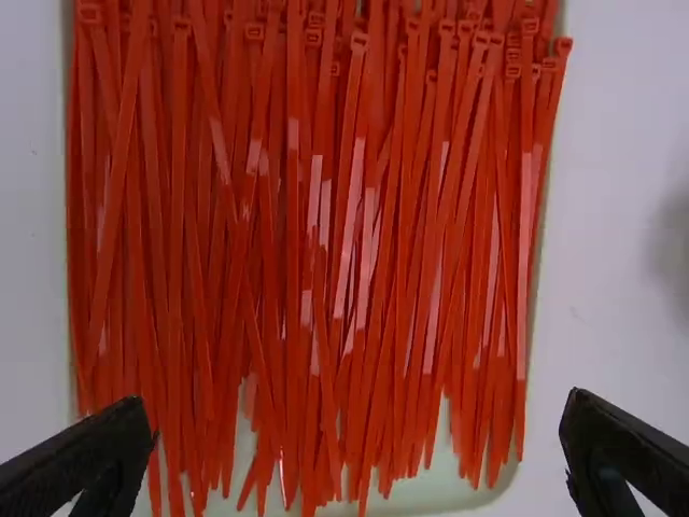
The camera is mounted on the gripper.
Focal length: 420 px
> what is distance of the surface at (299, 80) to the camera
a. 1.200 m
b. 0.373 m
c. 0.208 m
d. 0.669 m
c
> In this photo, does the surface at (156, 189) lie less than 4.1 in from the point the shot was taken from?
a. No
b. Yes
a
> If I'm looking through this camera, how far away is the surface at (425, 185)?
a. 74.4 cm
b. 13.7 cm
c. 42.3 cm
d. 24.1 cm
d
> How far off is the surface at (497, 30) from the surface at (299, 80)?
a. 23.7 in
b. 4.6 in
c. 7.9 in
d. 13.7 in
b
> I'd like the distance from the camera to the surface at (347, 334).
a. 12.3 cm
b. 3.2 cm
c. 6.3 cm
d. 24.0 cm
d
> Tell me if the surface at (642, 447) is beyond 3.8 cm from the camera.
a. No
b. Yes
b
